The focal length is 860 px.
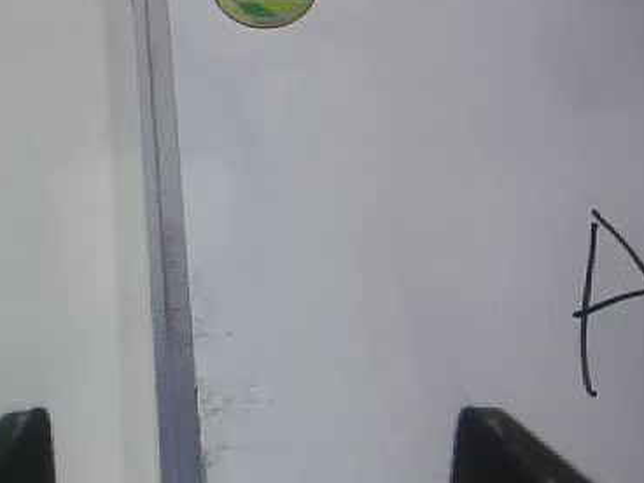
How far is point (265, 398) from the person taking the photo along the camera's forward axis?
1.225ft

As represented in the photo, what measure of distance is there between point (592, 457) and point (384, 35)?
22.3 centimetres

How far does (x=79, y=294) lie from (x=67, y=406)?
5.1cm

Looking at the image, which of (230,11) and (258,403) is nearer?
(258,403)

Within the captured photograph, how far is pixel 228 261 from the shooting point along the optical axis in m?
0.394

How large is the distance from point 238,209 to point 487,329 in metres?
0.126

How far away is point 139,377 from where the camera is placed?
0.374 meters

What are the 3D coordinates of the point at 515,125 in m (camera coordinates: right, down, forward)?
(0.094, -0.057, 0.434)

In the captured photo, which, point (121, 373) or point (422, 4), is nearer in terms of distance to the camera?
point (121, 373)

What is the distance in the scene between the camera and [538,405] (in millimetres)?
384

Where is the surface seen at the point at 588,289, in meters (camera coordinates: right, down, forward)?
(0.120, 0.022, 0.406)

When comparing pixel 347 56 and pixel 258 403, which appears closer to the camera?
pixel 258 403

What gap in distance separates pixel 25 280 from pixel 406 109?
0.662ft

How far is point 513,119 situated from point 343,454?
0.185 meters

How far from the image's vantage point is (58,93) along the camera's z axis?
16.63 inches

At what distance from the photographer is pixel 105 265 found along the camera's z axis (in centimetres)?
39.1

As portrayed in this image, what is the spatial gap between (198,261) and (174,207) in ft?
0.099

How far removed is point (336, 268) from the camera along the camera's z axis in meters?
0.398

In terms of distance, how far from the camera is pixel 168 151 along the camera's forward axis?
41.3 cm

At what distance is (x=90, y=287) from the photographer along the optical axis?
15.21 inches

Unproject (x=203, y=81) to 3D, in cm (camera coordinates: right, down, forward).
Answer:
(-5.9, -8.0, 42.6)
